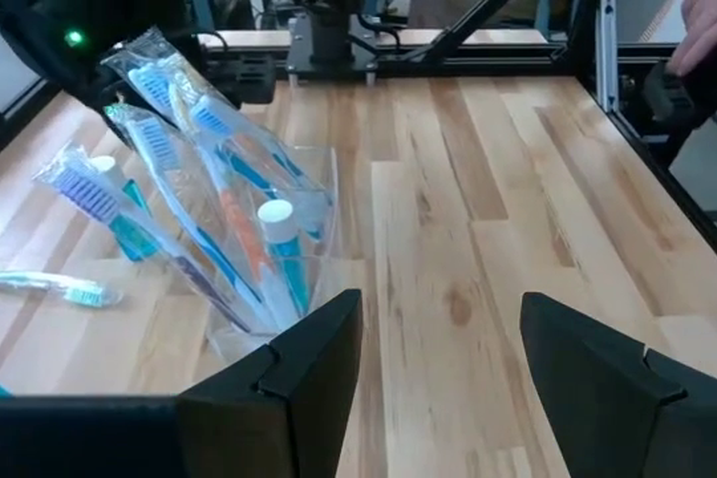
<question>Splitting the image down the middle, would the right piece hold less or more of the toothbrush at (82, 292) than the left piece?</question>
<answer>less</answer>
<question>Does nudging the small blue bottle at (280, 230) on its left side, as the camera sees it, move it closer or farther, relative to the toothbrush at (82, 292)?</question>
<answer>farther</answer>
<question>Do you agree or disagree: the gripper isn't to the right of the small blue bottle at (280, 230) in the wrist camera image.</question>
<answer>disagree</answer>
